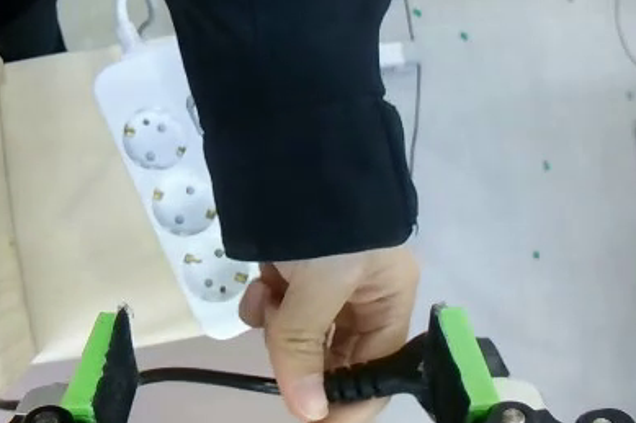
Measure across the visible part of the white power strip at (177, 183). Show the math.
Actual size ≈ 17.4 cm
Endpoints: (130, 52), (232, 335)
Apparent size = √((232 − 130)² + (335 − 52)²) = 301 px
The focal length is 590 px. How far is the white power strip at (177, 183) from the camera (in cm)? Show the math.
Depth = focal length × actual size ÷ apparent size = 590 × 17.4 ÷ 301 = 34.1 cm
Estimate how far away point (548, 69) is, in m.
1.531
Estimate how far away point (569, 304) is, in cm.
145.0
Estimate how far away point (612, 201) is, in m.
1.517
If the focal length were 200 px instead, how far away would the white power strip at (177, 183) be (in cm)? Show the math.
Depth = focal length × actual size ÷ apparent size = 200 × 17.4 ÷ 301 = 11.6 cm
